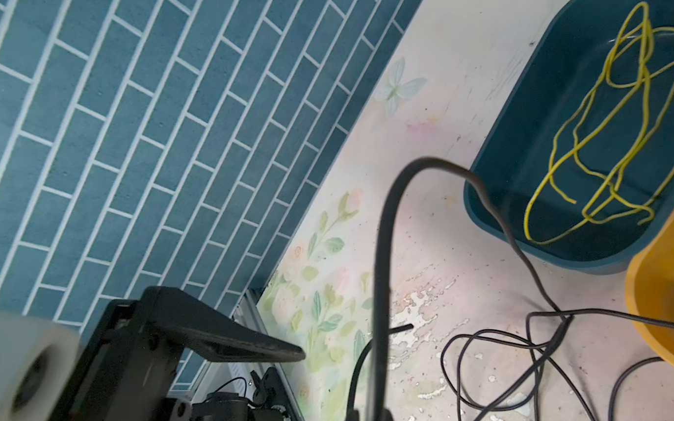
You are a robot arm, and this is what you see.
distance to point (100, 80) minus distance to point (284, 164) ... -17.1cm
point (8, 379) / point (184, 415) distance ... 11.6cm
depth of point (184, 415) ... 19.9cm
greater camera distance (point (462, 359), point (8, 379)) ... point (462, 359)
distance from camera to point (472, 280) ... 36.2cm
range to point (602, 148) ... 30.5cm
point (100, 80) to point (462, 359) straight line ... 59.4cm
